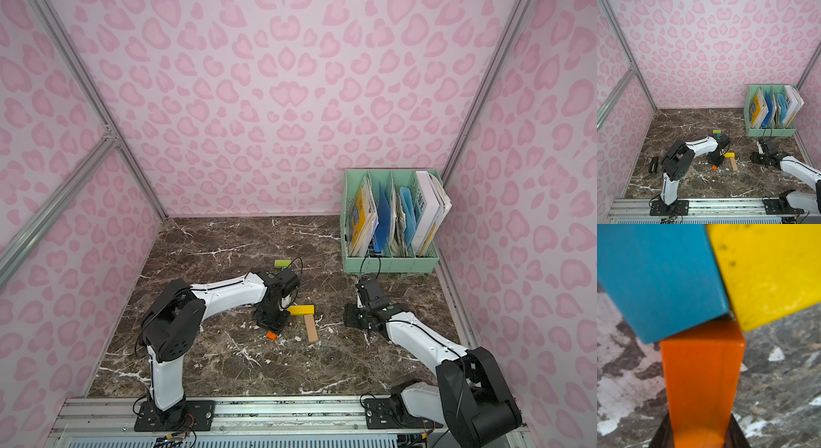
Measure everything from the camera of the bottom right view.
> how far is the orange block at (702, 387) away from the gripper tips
I estimate 0.045 m.
